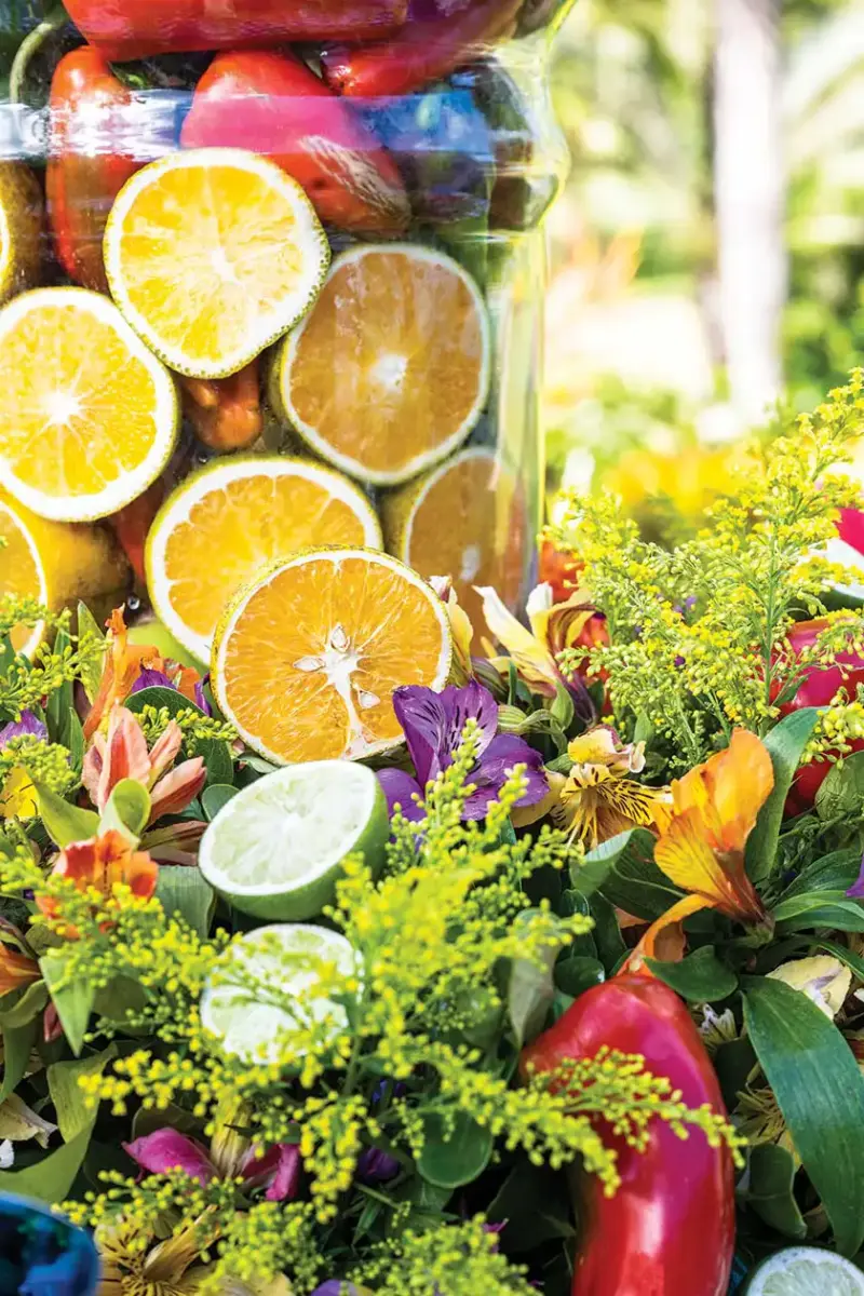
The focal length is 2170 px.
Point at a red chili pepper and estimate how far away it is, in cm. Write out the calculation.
Pixel: (84, 160)
Edge pixels: (82, 281), (90, 51)
Apparent size = √((90 − 82)² + (281 − 51)²) = 230 px
Physical size ≈ 7.7 cm
Distance from the camera = focal length × physical size / apparent size = 2170 × 7.7 / 230 = 72.6 cm
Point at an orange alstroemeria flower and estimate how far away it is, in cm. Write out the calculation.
Pixel: (714, 836)
Edge pixels: (651, 955), (747, 730)
Apparent size = √((747 − 651)² + (955 − 730)²) = 245 px
Physical size ≈ 6.2 cm
Distance from the camera = focal length × physical size / apparent size = 2170 × 6.2 / 245 = 54.9 cm
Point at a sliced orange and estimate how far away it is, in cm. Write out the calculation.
Pixel: (388, 363)
Edge pixels: (343, 469), (434, 252)
Apparent size = √((434 − 343)² + (469 − 252)²) = 235 px
Physical size ≈ 8.0 cm
Distance from the camera = focal length × physical size / apparent size = 2170 × 8.0 / 235 = 73.9 cm
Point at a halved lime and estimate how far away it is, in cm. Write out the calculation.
Pixel: (294, 837)
Edge pixels: (213, 887), (381, 788)
Apparent size = √((381 − 213)² + (887 − 788)²) = 195 px
Physical size ≈ 4.9 cm
Distance from the camera = focal length × physical size / apparent size = 2170 × 4.9 / 195 = 54.5 cm
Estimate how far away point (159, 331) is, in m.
0.712
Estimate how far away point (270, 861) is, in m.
0.542
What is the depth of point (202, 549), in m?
0.725
